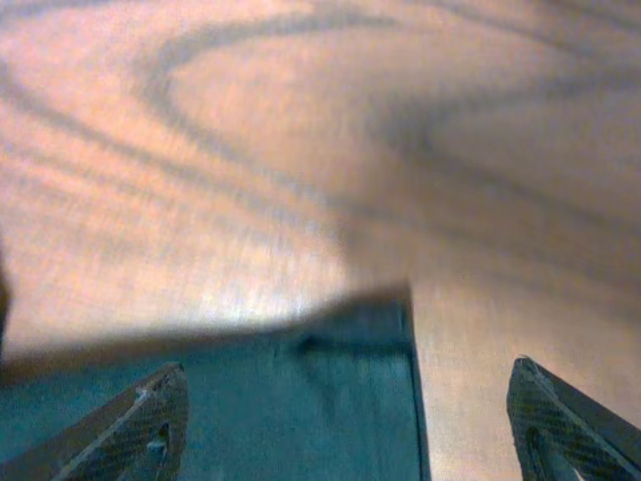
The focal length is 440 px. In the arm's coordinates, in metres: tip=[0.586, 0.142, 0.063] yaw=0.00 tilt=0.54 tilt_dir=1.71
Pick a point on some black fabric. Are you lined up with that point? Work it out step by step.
Black fabric: at (305, 413)
Where the gripper would land: (359, 352)
Gap right in the image ~ -0.020 m
Gap up in the image ~ -0.023 m
Image right, in the arm's axes = (cos(yaw), sin(yaw)) = (cos(0.00), sin(0.00)) = (1.000, 0.000)
Image up, in the arm's axes = (-sin(yaw), cos(yaw)) = (0.000, 1.000)
Move = gap right * image right + gap up * image up = -0.020 * (1.000, 0.000) + (-0.023) * (0.000, 1.000) = (-0.020, -0.023) m
New position = tip + move = (0.586, 0.142) + (-0.020, -0.023) = (0.566, 0.119) m
Length of the move = sqrt((-0.020)**2 + (-0.023)**2) = 0.030 m
Lined up (within 0.02 m)? 0.030 >= 0.02, so no
